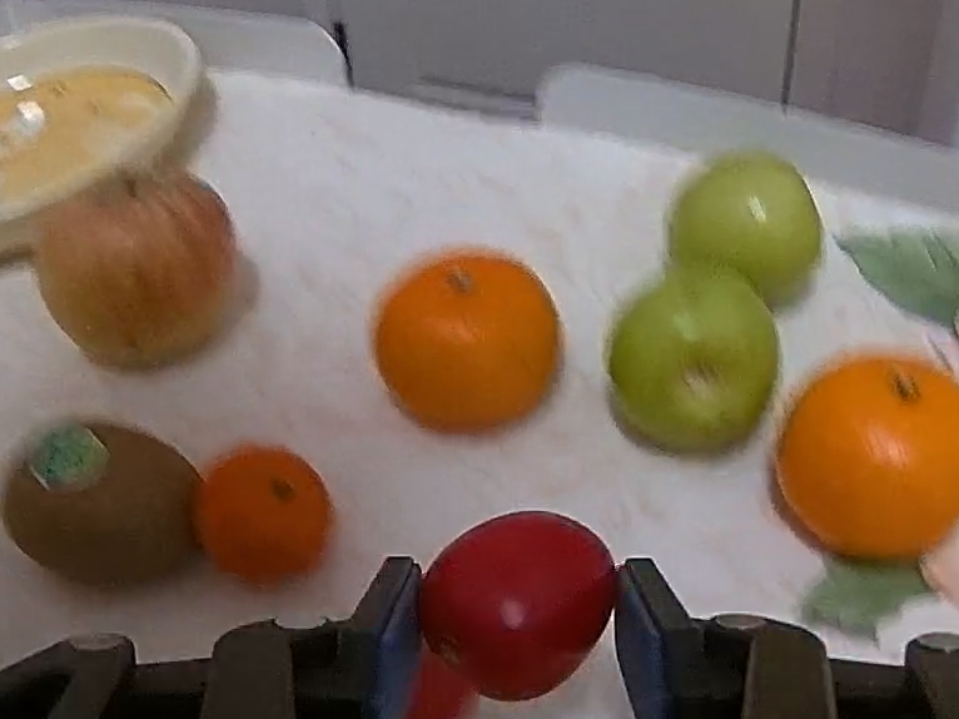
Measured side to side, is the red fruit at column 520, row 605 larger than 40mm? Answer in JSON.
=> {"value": false}
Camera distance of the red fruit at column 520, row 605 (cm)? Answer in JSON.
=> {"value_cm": 13.0}
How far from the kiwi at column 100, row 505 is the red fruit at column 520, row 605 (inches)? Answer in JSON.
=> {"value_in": 6.1}
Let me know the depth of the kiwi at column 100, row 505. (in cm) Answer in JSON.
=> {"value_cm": 23.7}
